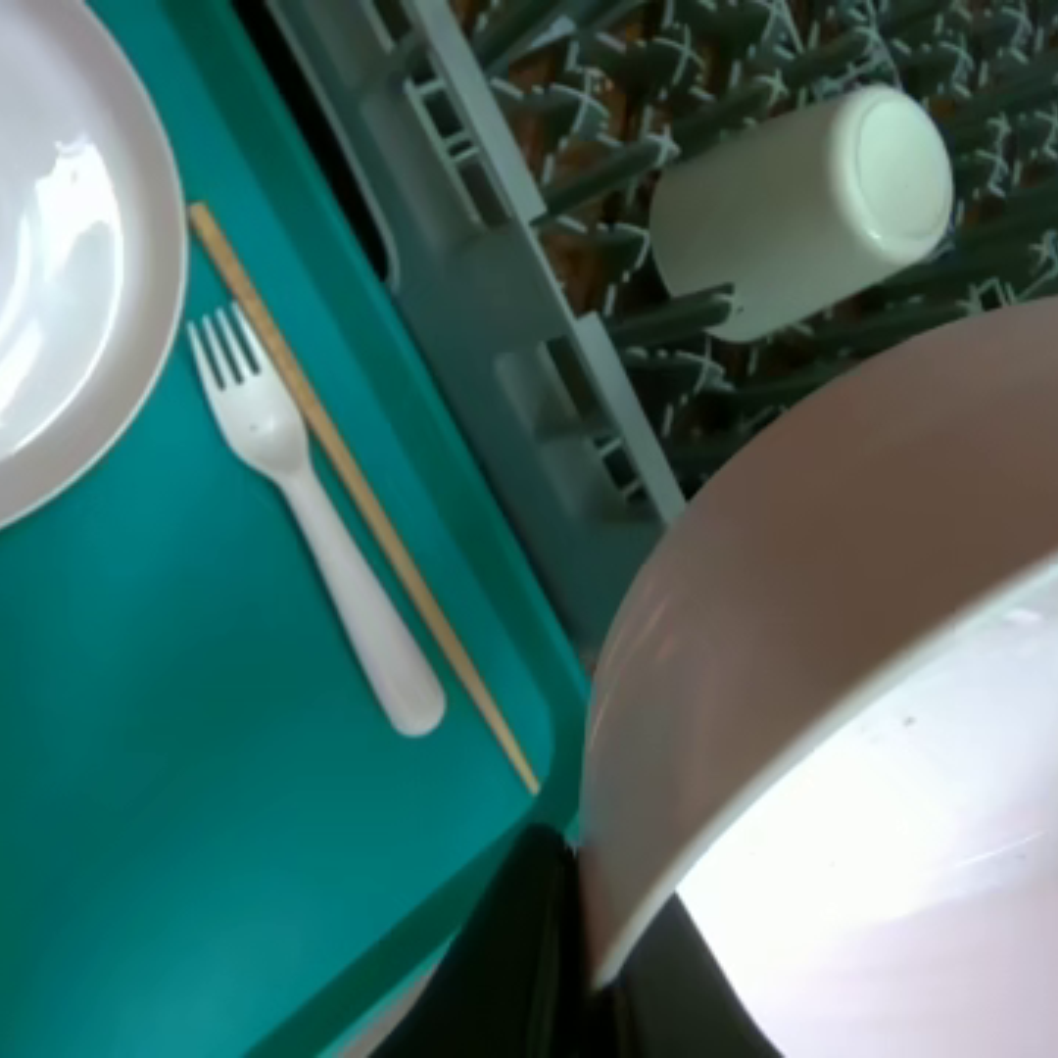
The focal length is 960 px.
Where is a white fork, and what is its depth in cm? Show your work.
Pixel: (257, 409)
Edge pixels: (207, 318), (421, 733)
Span in the image = √((421 - 207)² + (733 - 318)²) = 467 px
Real span ≈ 15.8 cm
Depth = focal length × real span / span in the image = 960 × 15.8 / 467 = 32.5 cm
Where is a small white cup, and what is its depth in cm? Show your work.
Pixel: (803, 210)
Edge pixels: (665, 276), (944, 144)
Span in the image = √((944 - 665)² + (276 - 144)²) = 309 px
Real span ≈ 10.2 cm
Depth = focal length × real span / span in the image = 960 × 10.2 / 309 = 31.7 cm
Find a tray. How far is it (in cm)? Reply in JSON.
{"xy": [54, 824], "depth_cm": 29.0}
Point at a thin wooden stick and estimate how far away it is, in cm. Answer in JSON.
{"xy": [210, 233], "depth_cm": 30.2}
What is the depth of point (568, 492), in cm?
31.7
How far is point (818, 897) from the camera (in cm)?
12.9
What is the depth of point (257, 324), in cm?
31.0
